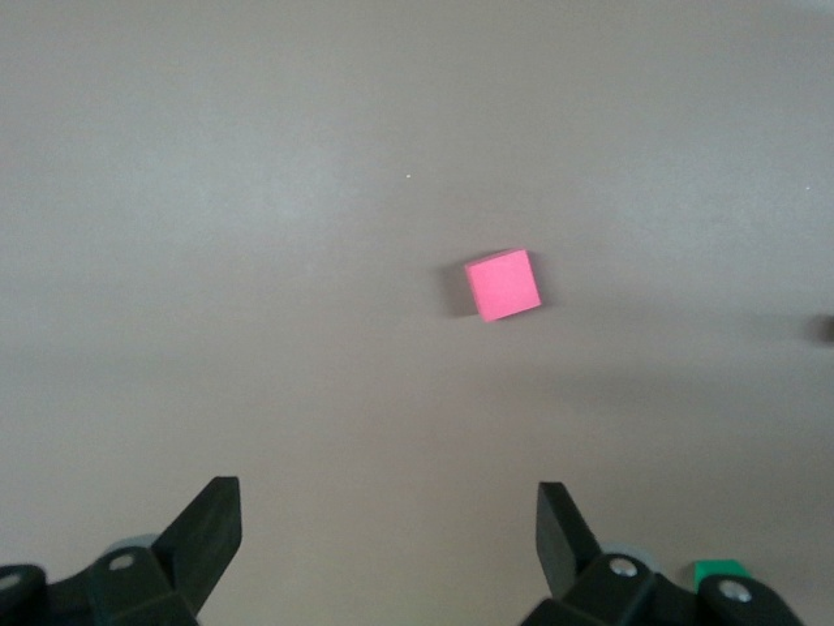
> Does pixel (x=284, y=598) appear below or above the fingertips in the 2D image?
Below.
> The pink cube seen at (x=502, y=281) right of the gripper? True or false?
True.
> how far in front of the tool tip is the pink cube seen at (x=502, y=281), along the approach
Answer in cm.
Approximately 35.1 centimeters.
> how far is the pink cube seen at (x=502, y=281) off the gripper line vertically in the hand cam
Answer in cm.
Up by 6.9 centimeters.
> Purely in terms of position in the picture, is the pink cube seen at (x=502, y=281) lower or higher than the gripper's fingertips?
Higher.
